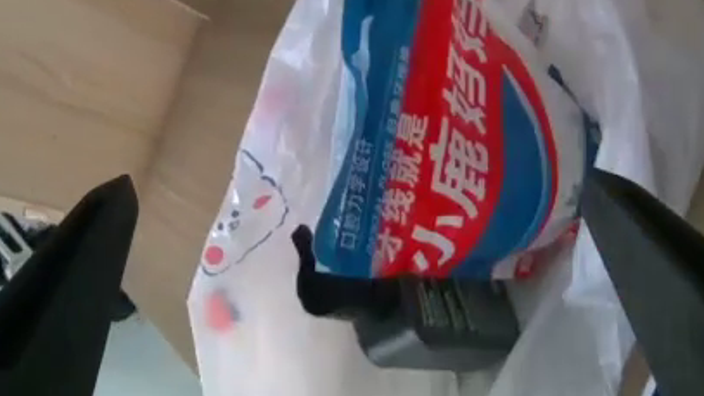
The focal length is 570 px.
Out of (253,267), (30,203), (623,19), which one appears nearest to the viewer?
(623,19)

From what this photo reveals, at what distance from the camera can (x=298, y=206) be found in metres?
0.299

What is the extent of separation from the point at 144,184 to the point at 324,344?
38.1 centimetres

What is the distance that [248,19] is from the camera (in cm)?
57.7

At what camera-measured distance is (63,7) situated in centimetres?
54.5

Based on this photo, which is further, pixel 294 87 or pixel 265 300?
pixel 265 300

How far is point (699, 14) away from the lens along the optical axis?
0.875 ft

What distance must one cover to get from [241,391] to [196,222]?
0.782ft

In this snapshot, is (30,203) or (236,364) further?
(30,203)

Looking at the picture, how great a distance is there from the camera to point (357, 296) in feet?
0.833

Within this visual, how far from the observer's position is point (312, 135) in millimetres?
274

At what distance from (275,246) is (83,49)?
39.2 cm

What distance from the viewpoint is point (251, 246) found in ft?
1.010

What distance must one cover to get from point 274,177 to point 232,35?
35.9cm

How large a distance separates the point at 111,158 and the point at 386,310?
481mm

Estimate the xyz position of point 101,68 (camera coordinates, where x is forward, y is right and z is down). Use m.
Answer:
(0.587, -0.268, -0.139)

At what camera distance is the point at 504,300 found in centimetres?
29.0

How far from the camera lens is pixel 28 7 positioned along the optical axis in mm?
527

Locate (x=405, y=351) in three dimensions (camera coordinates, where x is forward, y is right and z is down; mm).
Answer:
(255, 24, 70)

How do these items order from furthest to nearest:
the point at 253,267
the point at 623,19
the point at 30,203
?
the point at 30,203 → the point at 253,267 → the point at 623,19

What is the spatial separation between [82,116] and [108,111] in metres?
0.028

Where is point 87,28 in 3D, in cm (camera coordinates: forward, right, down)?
(56.4, -27.3, -17.5)

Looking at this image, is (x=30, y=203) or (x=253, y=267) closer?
(x=253, y=267)
